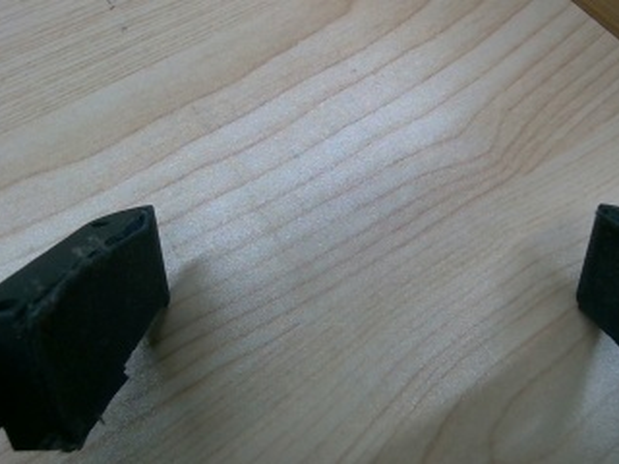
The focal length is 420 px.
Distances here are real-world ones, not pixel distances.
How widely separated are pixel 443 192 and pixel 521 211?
0.064 ft

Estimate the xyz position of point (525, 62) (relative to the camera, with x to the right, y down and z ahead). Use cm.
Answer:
(6.2, -4.9, 11.6)

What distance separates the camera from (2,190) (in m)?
0.111

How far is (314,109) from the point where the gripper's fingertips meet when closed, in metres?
0.032

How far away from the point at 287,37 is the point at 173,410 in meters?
0.103

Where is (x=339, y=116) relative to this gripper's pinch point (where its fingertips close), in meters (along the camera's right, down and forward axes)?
(-0.005, -0.027, 0.006)

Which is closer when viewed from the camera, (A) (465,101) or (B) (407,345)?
(B) (407,345)

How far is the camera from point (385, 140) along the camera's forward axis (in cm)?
10.9

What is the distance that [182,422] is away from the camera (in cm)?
8.7

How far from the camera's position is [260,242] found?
0.332 ft

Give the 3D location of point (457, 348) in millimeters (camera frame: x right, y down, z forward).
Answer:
(32, 25, 88)

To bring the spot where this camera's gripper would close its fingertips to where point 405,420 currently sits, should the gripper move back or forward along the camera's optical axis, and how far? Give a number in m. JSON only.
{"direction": "back", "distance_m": 0.023}

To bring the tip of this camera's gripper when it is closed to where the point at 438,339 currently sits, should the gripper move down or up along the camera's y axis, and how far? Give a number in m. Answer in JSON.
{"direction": "down", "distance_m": 0.028}

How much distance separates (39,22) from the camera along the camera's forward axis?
0.133 metres

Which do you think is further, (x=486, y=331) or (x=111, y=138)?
(x=111, y=138)

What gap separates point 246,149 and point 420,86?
0.051 meters

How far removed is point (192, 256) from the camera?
0.101 meters

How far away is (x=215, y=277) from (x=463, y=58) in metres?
0.092

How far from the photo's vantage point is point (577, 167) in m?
0.103

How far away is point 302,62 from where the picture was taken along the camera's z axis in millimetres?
121

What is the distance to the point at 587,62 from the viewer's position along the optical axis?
0.377 ft

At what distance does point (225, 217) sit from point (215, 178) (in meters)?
0.011

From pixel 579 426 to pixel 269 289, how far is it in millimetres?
71

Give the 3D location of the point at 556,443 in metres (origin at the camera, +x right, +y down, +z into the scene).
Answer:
(0.050, 0.043, 0.080)

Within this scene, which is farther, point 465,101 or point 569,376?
point 465,101
